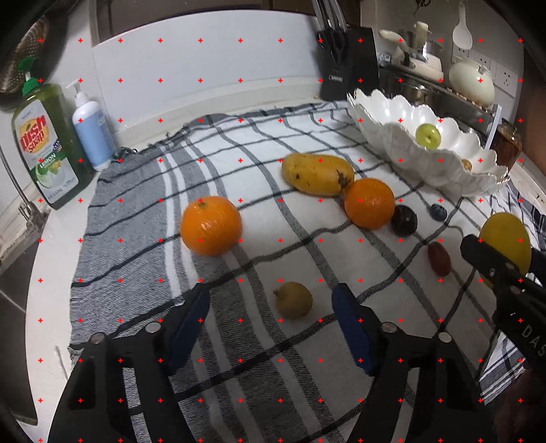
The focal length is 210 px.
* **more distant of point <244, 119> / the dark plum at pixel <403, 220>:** point <244, 119>
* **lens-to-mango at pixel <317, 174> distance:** 17.6 centimeters
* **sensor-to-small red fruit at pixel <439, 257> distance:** 13.0 centimeters
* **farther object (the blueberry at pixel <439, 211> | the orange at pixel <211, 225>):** the blueberry
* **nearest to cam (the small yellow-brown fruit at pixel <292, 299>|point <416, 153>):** the small yellow-brown fruit at pixel <292, 299>
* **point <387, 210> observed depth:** 15.3 centimeters
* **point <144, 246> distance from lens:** 16.7 centimeters
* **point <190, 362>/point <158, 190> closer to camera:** point <190, 362>
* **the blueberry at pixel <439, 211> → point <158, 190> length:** 31.7 centimeters
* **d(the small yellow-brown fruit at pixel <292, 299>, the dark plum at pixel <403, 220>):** 11.7 centimeters
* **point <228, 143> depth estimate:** 28.6 centimeters
